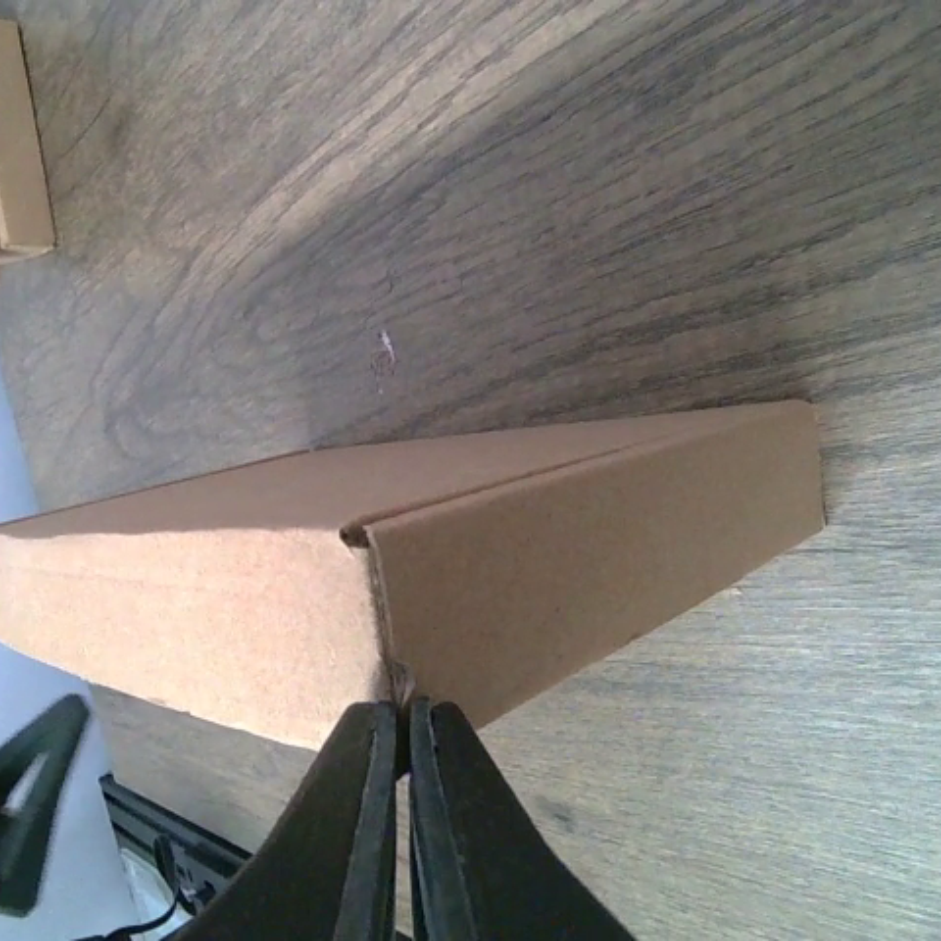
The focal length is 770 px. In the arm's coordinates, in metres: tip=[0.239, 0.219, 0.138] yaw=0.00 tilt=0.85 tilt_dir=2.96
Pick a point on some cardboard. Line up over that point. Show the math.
Cardboard: pixel (265, 596)
Spot straight below the gripper: (561, 657)
Error right in the image ~ -0.027 m
Error up in the image ~ 0.011 m
Image right, in the arm's axes = (cos(yaw), sin(yaw)) = (cos(0.00), sin(0.00)) = (1.000, 0.000)
Image up, in the arm's axes = (-sin(yaw), cos(yaw)) = (0.000, 1.000)
Move = error right * image right + error up * image up = -0.027 * (1.000, 0.000) + 0.011 * (0.000, 1.000) = (-0.027, 0.011) m
Target = tip + move = (0.239, 0.219) + (-0.027, 0.011) = (0.212, 0.230) m
Length of the move = sqrt((-0.027)**2 + 0.011**2) = 0.029 m
Already lined up (within 0.02 m)? 0.029 >= 0.02, so no
